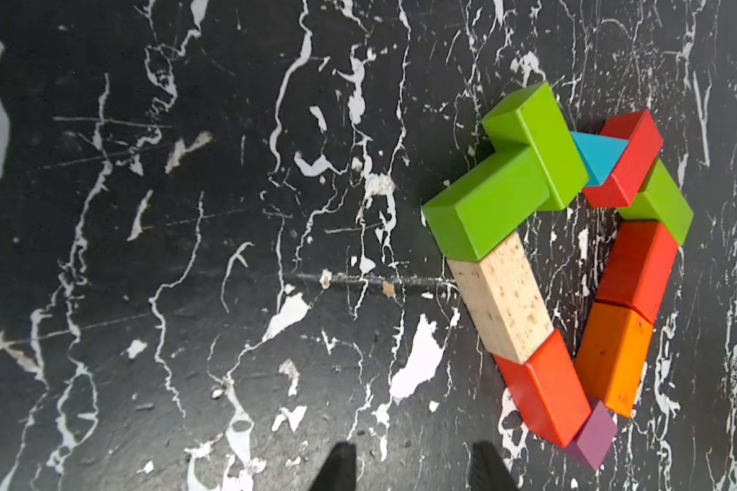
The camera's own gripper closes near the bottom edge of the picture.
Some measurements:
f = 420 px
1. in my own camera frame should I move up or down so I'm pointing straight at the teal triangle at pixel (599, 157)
Up, toward the teal triangle at pixel (599, 157).
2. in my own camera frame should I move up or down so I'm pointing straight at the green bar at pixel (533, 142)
Up, toward the green bar at pixel (533, 142).
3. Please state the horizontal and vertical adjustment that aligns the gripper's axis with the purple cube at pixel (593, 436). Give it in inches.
Go 4.1 inches right and 4.8 inches down.
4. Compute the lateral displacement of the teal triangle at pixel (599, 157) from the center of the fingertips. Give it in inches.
Should be 4.2 inches right.
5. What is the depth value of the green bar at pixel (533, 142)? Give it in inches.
It's about 8.5 inches away.
